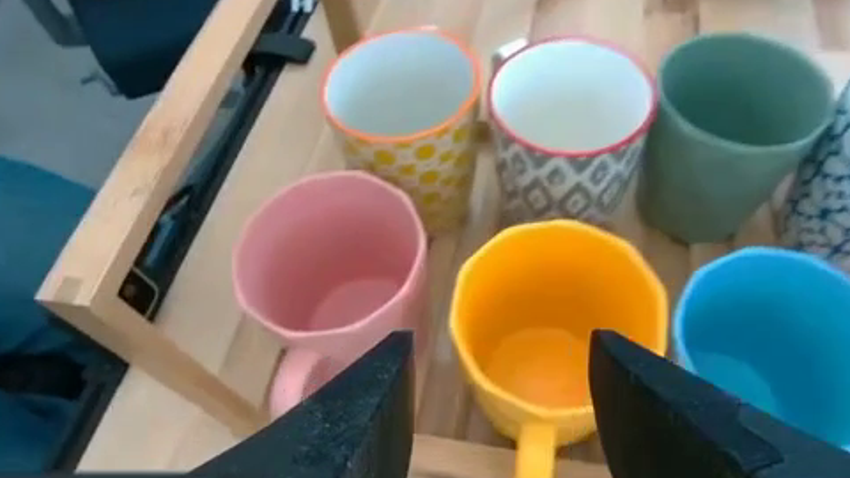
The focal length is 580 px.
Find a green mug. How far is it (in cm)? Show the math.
Location: (748, 100)
Edge pixels: (715, 240), (757, 35)
Size in the image = √((757 - 715)² + (240 - 35)²) = 209 px
Real size ≈ 11.8 cm
Distance from the camera = focal length × real size / size in the image = 580 × 11.8 / 209 = 32.7 cm
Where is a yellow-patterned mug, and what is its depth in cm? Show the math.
Location: (406, 78)
Edge pixels: (331, 121), (470, 133)
Size in the image = √((470 - 331)² + (133 - 121)²) = 140 px
Real size ≈ 7.4 cm
Distance from the camera = focal length × real size / size in the image = 580 × 7.4 / 140 = 30.7 cm
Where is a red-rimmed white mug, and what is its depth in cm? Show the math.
Location: (571, 96)
Edge pixels: (493, 131), (647, 131)
Size in the image = 647 - 493 = 154 px
Real size ≈ 7.7 cm
Distance from the camera = focal length × real size / size in the image = 580 × 7.7 / 154 = 29.0 cm
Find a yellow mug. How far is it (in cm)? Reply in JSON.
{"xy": [558, 282], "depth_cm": 28.5}
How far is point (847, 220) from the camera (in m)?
0.300
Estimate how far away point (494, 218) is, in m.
0.379
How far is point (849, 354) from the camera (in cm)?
24.6
